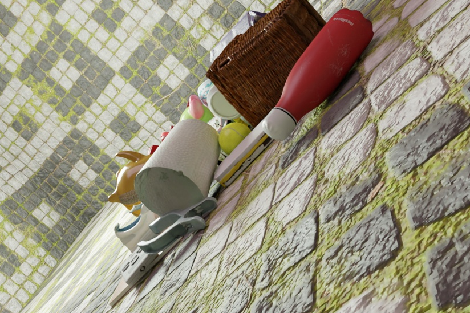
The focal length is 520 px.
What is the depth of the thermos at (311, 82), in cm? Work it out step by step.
Opposite edges: (361, 12), (268, 136)
True size parallel to the image plane: about 23.6 cm
Apparent size = sqrt((361 - 268)^2 + (136 - 12)^2) = 155 px
Depth = focal length * true size / apparent size = 520 * 23.6 / 155 = 79.2 cm
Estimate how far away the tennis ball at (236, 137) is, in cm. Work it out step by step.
Opposite edges: (246, 124), (221, 150)
True size parallel to the image plane: about 6.7 cm
Apparent size = sqrt((246 - 221)^2 + (150 - 124)^2) = 36 px
Depth = focal length * true size / apparent size = 520 * 6.7 / 36 = 96.8 cm
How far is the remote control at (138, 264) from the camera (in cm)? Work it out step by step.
Opposite edges: (157, 253), (128, 284)
True size parallel to the image plane: about 8.1 cm
Apparent size = sqrt((157 - 128)^2 + (284 - 253)^2) = 42 px
Depth = focal length * true size / apparent size = 520 * 8.1 / 42 = 100.3 cm
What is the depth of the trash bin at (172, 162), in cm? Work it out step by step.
Opposite edges: (214, 129), (152, 212)
True size parallel to the image plane: about 19.4 cm
Apparent size = sqrt((214 - 152)^2 + (212 - 129)^2) = 104 px
Depth = focal length * true size / apparent size = 520 * 19.4 / 104 = 97.0 cm
